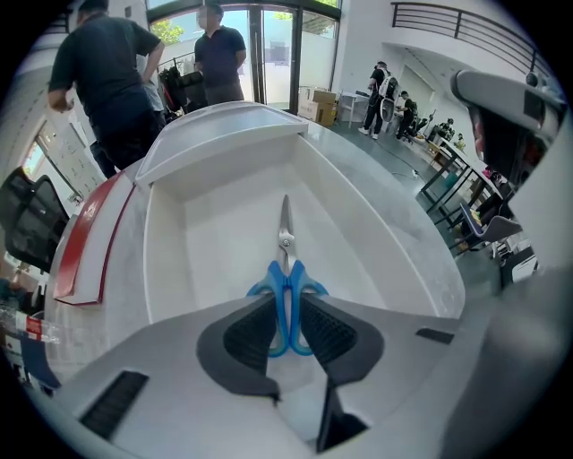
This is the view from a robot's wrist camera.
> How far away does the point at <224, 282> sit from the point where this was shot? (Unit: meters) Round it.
0.10 m
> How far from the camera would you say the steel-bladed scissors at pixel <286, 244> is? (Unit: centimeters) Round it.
11 cm
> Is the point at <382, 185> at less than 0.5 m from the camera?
yes
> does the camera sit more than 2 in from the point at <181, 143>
yes
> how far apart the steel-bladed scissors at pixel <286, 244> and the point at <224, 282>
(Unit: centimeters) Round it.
6 cm
